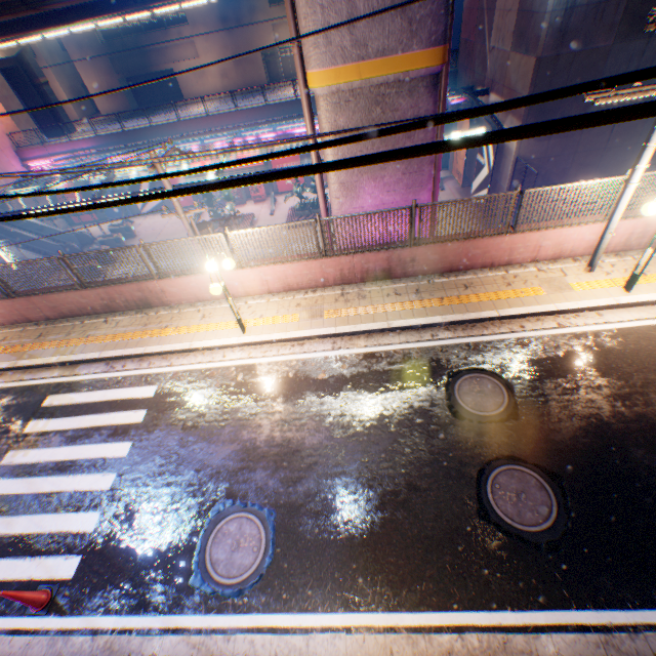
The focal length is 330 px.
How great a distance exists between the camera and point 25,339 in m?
10.6

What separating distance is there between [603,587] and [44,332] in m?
14.9

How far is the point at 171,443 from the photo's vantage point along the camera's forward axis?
24.0 ft

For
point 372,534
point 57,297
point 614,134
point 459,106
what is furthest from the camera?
point 459,106

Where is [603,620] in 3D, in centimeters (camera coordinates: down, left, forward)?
(393, -369, 440)

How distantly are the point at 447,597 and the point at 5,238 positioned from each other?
3794cm

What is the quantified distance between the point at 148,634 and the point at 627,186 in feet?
40.8

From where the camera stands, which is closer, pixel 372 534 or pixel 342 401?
pixel 372 534

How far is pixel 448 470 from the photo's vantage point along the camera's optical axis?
6.04 metres

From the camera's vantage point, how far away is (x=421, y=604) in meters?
4.79

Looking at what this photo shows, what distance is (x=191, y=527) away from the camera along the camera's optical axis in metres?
6.01

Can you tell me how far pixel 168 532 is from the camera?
6008 mm

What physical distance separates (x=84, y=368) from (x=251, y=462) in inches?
249

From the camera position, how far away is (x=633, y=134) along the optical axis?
1706cm

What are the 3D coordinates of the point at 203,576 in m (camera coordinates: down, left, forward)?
(4.12, 2.07, 5.44)

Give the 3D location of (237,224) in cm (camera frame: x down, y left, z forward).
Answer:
(-460, 405, 1463)

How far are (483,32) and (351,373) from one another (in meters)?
24.0

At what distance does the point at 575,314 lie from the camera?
8164 millimetres

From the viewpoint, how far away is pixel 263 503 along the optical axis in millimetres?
6113

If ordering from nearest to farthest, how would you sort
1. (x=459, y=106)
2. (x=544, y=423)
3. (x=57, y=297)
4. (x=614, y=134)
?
(x=544, y=423) → (x=57, y=297) → (x=614, y=134) → (x=459, y=106)

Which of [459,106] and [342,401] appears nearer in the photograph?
[342,401]

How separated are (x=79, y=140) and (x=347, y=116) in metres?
31.3

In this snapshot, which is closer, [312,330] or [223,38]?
[312,330]
